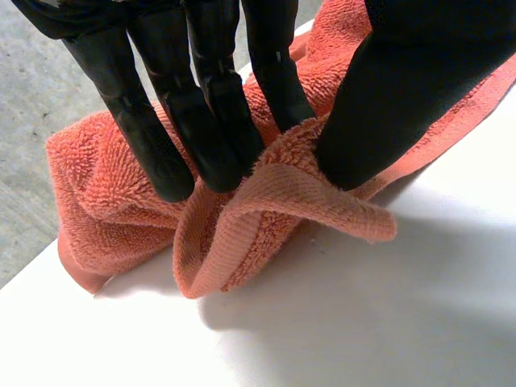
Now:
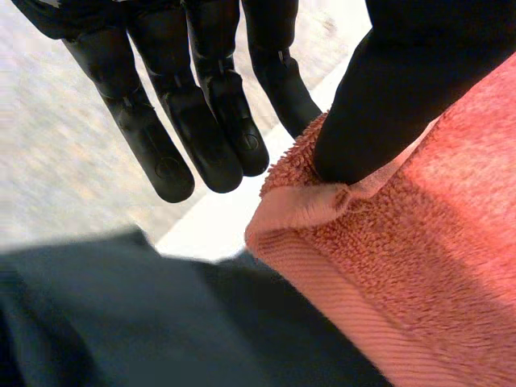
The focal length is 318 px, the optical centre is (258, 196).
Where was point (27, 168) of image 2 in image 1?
out of view
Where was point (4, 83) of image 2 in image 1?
out of view
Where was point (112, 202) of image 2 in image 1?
out of view
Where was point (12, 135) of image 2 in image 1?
out of view
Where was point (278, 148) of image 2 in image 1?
[40, 262]
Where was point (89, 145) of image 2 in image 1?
out of view
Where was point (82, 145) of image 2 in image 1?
out of view
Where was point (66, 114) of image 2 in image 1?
out of view
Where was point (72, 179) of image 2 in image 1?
out of view
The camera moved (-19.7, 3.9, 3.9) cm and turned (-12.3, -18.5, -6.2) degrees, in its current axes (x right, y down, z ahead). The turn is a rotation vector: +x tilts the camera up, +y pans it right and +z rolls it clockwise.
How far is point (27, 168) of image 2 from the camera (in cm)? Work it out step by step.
In image 1: out of view, so can't triangulate
Estimated depth ≈ 45.6 cm
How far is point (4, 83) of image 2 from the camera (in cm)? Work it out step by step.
In image 1: out of view, so can't triangulate
Estimated depth ≈ 42.9 cm
